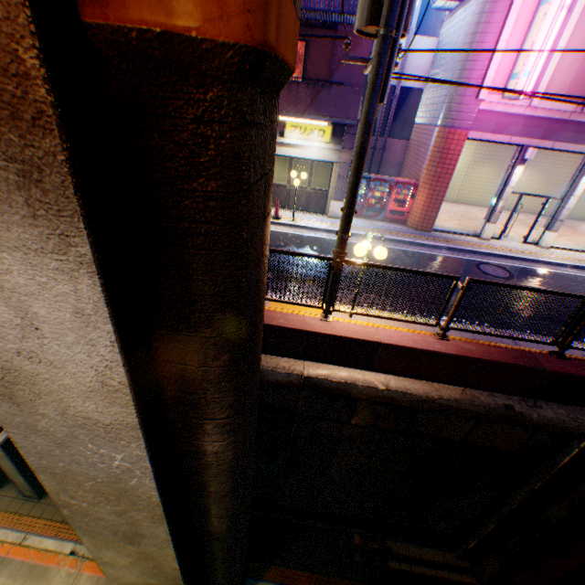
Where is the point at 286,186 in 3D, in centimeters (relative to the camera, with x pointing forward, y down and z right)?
(1458, -531, -30)

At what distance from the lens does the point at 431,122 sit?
44.7ft

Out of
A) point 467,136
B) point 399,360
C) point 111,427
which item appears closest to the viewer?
point 111,427

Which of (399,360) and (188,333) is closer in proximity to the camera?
(188,333)

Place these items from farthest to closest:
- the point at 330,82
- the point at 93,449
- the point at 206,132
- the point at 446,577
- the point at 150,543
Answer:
the point at 330,82 → the point at 446,577 → the point at 150,543 → the point at 93,449 → the point at 206,132

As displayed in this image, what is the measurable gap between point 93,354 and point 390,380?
507 centimetres

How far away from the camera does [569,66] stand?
35.8ft

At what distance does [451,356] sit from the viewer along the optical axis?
17.8ft

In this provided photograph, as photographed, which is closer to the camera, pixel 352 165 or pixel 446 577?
pixel 352 165

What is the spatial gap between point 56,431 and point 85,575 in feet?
26.3

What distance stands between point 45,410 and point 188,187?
2.53 m

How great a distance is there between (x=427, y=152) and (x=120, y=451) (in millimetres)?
15647

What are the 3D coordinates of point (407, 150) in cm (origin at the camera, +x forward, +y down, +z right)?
(1714, -833, 672)

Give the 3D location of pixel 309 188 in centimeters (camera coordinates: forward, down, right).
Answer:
(1451, -515, 84)

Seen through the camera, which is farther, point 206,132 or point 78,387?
point 78,387

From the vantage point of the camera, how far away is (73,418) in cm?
270

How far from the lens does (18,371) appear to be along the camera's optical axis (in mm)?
2430

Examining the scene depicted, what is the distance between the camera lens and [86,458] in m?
3.08

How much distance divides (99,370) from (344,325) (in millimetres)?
4308

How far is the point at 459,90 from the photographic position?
11.8m

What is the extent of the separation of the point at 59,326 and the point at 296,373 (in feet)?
13.6

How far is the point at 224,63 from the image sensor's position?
153cm

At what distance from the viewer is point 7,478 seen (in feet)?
29.5
